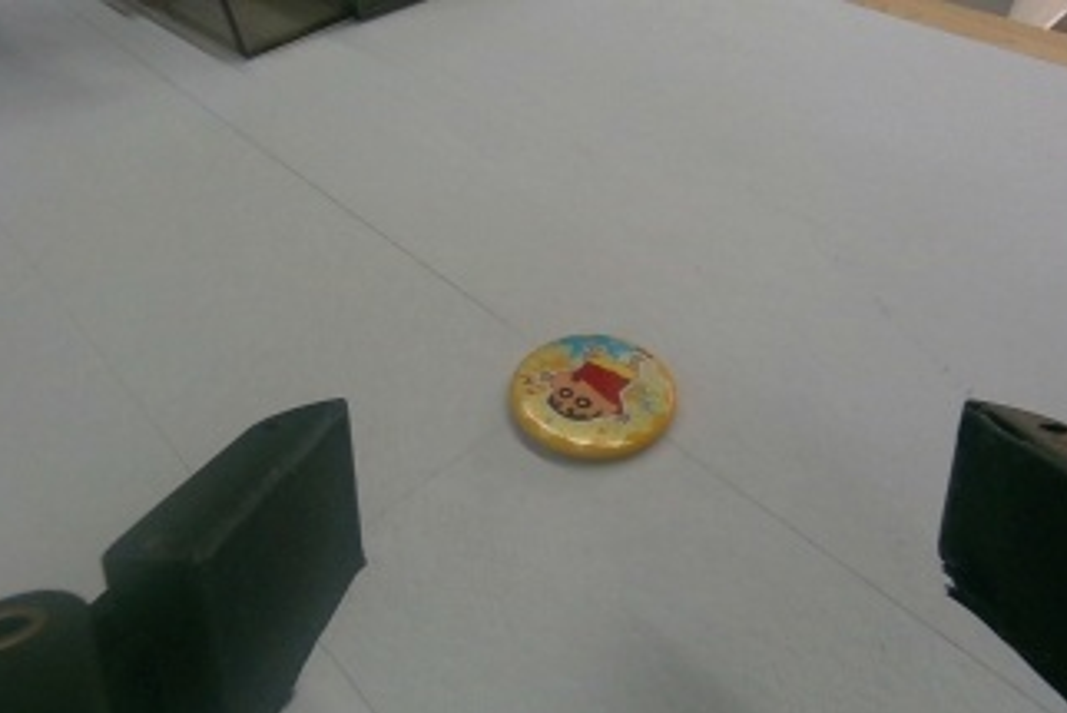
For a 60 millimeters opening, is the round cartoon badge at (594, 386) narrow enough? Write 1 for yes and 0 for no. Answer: 1
